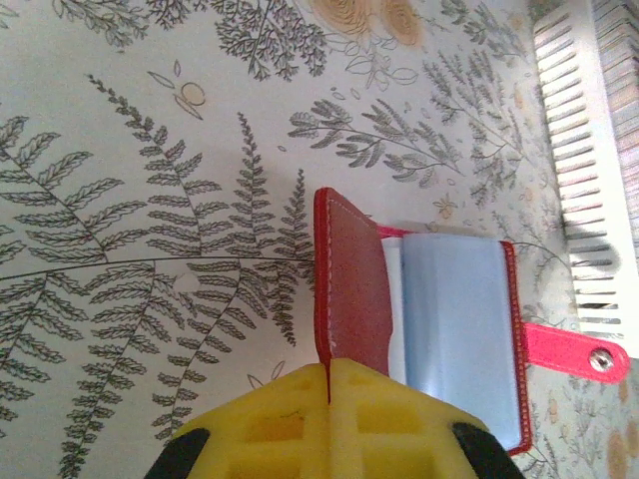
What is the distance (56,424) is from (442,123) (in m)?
0.197

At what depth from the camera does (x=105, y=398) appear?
0.310 feet

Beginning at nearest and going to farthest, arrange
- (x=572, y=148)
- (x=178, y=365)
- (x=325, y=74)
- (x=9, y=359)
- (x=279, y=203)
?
(x=9, y=359) < (x=178, y=365) < (x=279, y=203) < (x=325, y=74) < (x=572, y=148)

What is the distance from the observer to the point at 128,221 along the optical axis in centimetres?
10.3

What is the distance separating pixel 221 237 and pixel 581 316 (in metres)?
0.266

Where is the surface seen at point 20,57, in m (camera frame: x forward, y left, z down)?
(0.093, 0.073, -0.044)

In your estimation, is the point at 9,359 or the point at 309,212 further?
the point at 309,212

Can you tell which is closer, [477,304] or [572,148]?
[477,304]

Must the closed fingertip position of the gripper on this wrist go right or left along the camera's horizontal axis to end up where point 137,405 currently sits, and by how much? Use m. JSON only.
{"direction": "left", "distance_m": 0.049}

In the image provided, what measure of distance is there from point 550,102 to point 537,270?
129mm

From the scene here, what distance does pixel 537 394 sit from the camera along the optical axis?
22.5cm

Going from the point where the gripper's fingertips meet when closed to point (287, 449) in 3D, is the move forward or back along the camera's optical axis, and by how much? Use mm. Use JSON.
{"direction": "back", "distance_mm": 35}

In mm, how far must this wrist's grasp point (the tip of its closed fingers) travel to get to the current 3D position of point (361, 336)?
22

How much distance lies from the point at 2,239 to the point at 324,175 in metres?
0.098

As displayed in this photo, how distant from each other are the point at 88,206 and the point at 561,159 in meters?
0.299

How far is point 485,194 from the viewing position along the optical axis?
0.719 ft

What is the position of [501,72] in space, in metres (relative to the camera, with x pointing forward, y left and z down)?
(0.253, -0.117, -0.110)

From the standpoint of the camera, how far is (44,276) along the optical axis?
3.56 inches

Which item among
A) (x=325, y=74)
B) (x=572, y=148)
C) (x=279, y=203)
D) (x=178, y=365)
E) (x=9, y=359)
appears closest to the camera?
(x=9, y=359)

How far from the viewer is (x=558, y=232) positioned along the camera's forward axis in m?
0.275

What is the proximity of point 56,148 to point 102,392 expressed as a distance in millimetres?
61

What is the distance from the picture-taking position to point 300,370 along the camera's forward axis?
3.37 inches

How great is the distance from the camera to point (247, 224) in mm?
125

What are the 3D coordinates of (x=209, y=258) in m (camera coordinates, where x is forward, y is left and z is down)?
(0.116, 0.034, 0.006)

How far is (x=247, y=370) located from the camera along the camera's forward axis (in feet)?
0.387

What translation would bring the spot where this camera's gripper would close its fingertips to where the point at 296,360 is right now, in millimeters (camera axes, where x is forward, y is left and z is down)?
(35, 11, 6)

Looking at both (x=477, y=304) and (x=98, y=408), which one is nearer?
(x=98, y=408)
